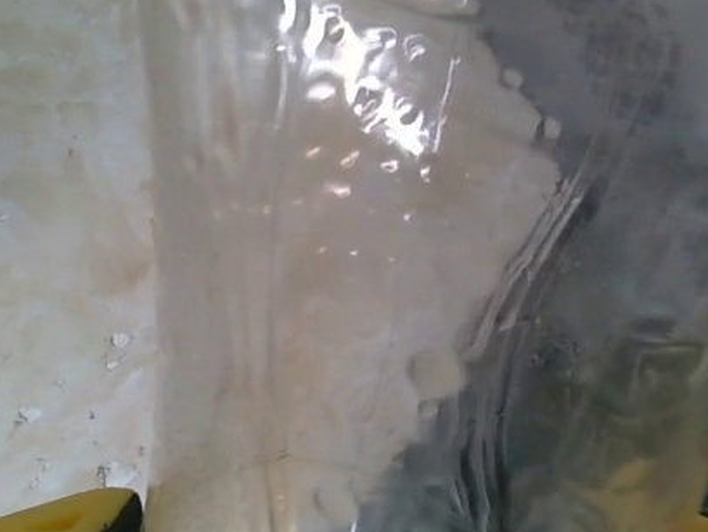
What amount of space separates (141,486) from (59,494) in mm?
33

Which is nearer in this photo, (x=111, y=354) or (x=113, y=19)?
(x=111, y=354)

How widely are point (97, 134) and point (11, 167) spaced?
44 mm

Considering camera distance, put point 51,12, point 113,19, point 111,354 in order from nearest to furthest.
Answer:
point 111,354
point 51,12
point 113,19

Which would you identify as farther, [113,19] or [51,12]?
[113,19]

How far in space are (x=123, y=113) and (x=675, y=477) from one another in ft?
1.08

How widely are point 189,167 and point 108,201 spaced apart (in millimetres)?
40

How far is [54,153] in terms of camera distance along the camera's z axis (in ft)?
0.97

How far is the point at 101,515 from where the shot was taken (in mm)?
82

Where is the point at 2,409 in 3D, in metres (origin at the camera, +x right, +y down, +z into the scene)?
(-0.132, 0.054, 0.253)

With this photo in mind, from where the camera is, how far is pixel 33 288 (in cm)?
27.3

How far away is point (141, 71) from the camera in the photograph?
33.9 centimetres

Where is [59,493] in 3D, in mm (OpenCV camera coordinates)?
(-113, 87, 257)

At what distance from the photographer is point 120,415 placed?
0.28 meters

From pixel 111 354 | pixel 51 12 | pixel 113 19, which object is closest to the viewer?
pixel 111 354

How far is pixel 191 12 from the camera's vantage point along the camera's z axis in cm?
33.3

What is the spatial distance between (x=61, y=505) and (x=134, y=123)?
27.2cm

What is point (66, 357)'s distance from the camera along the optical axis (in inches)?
10.79

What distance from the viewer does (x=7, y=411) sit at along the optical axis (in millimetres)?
254

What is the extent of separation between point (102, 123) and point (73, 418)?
135mm

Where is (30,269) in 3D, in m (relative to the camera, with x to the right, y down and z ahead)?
(-0.131, 0.001, 0.274)

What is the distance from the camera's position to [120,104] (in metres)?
0.33

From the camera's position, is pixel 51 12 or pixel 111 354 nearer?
pixel 111 354
